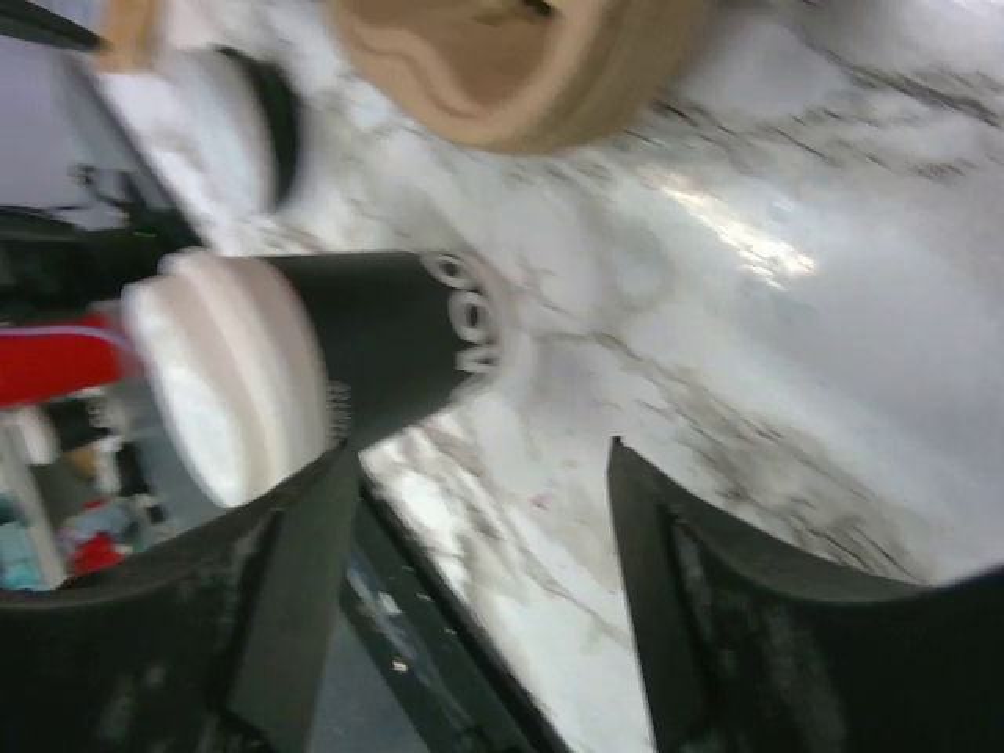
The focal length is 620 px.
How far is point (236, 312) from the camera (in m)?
0.177
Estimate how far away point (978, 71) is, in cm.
13.0
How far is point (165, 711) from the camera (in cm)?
6.7
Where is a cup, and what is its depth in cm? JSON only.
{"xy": [276, 356], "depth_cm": 17.9}
